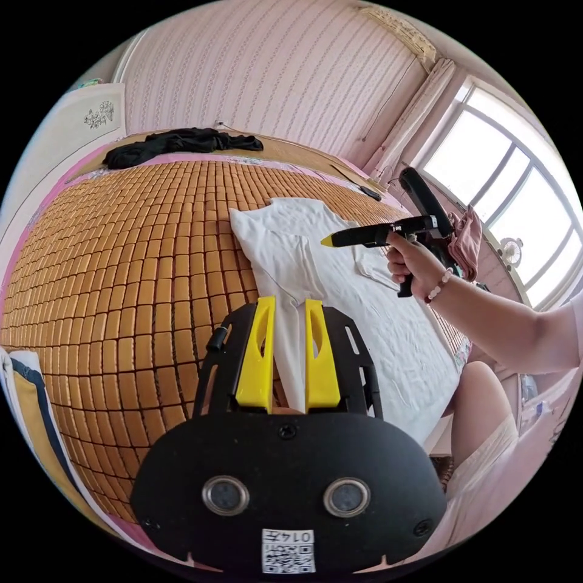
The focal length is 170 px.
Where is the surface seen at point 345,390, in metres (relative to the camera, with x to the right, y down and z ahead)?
(0.022, 0.039, 0.064)

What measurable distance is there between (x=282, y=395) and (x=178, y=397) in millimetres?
107

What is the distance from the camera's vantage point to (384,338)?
0.26m

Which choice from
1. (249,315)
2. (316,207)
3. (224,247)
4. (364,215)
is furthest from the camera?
(364,215)

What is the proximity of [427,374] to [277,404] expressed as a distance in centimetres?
29.7

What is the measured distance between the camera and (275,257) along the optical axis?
27.2cm

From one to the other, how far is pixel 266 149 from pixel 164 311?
3.305ft

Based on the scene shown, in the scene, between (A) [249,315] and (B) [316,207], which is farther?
(B) [316,207]

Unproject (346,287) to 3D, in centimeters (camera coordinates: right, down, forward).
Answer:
(9.4, -1.8, 29.4)

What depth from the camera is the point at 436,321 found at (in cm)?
34.8

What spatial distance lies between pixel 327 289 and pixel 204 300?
183mm

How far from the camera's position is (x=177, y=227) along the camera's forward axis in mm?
236

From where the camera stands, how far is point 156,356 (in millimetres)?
137

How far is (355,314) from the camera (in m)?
0.27

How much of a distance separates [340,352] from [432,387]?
1.091 ft

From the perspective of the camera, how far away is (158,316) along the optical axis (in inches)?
6.30

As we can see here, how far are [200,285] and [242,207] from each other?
0.691 ft

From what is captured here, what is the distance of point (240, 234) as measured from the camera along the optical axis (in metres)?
0.26

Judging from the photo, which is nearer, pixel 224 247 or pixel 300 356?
pixel 300 356

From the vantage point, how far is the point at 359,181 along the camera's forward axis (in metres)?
0.97

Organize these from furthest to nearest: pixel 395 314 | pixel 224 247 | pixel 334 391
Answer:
1. pixel 395 314
2. pixel 224 247
3. pixel 334 391

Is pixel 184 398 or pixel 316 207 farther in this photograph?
pixel 316 207

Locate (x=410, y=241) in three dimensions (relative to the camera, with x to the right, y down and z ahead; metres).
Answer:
(0.157, -0.076, 0.192)
